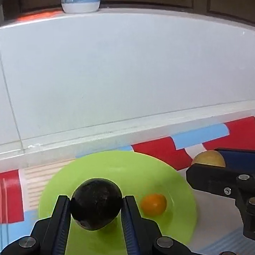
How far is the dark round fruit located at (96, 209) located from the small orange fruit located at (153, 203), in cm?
18 cm
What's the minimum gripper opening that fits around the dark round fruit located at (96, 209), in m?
0.03 m
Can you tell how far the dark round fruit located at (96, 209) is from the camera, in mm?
108 mm
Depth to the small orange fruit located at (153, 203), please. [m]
0.27 m
